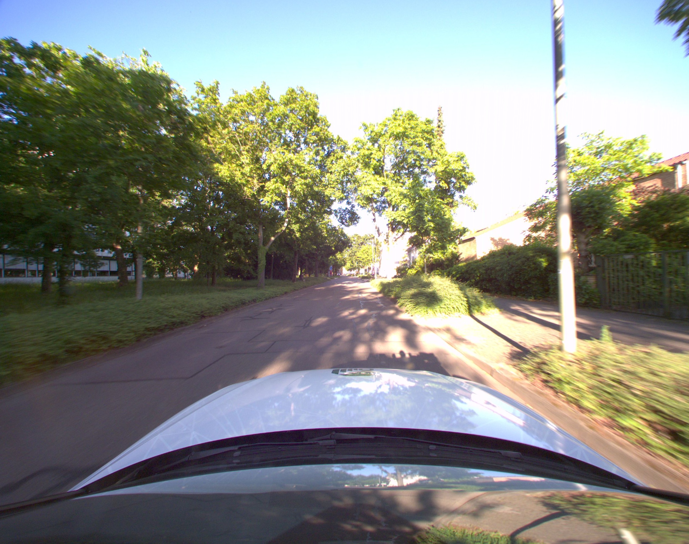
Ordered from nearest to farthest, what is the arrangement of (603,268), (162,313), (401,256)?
(162,313) < (603,268) < (401,256)

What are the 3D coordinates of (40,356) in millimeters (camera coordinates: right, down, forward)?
(-4899, 1351, 4088)

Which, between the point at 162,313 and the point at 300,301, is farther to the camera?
the point at 300,301

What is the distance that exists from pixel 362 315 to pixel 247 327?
3.88 meters

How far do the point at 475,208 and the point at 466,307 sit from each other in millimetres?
14814

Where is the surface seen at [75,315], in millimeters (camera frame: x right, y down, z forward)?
(-6110, 994, 5759)

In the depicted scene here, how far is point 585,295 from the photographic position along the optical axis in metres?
8.26

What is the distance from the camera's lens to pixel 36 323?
4752 millimetres

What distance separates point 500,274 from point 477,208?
10475 mm

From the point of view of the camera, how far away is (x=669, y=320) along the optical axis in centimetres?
614

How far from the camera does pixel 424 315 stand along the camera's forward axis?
8.47 metres

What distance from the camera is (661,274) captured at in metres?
6.41

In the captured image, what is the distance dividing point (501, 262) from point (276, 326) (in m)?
11.0

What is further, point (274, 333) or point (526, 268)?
point (526, 268)

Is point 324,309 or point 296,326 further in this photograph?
point 324,309

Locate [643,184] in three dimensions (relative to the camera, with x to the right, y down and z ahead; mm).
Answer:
(15163, -4397, 13304)

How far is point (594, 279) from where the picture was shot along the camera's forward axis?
8139 millimetres

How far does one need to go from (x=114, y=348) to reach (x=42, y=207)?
8806mm

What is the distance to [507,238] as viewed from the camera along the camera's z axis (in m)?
21.8

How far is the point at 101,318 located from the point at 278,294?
11894mm

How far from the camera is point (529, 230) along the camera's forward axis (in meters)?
13.7

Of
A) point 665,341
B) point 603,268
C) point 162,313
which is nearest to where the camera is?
point 665,341

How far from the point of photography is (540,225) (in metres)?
12.6
